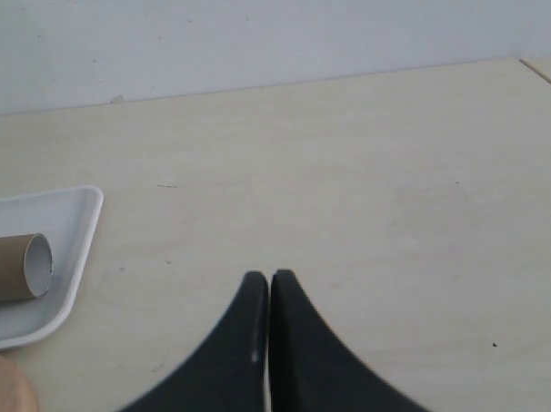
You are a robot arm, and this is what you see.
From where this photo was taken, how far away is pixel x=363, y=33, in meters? About 0.618 m.
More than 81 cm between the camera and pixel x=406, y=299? nope
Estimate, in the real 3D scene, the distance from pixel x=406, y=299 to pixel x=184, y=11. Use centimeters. It comes to 47.4 cm.
